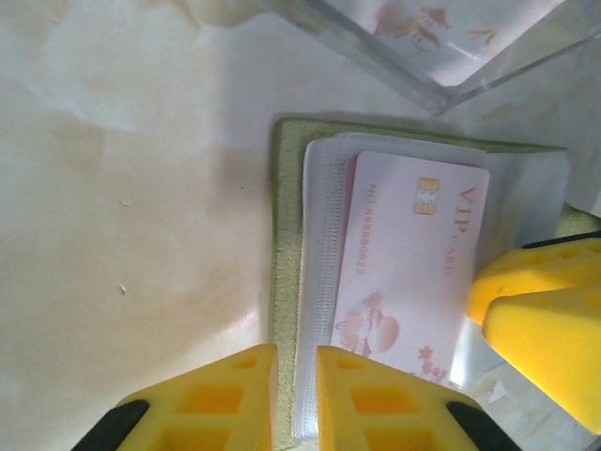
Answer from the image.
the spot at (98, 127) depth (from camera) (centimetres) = 8.1
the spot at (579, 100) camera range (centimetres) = 17.9
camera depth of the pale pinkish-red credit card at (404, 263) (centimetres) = 11.7
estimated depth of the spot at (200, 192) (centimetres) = 9.5
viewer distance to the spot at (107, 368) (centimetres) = 9.1
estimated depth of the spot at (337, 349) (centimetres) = 8.8
